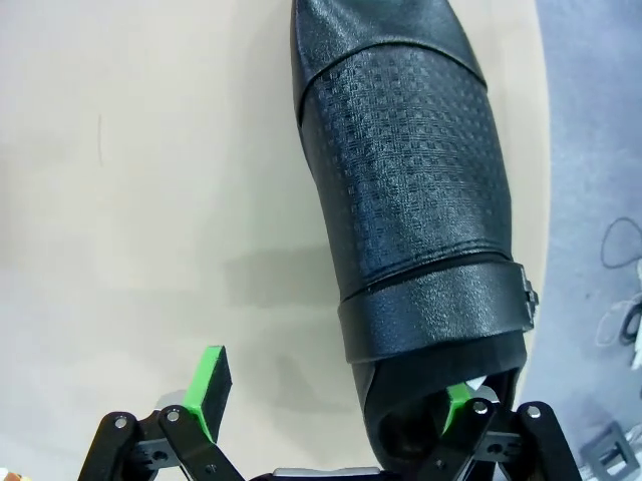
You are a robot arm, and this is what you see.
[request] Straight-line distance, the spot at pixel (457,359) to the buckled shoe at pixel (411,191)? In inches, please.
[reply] 2.1
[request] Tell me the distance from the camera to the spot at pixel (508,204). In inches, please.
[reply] 5.1
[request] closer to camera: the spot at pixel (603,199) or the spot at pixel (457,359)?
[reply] spot at pixel (457,359)
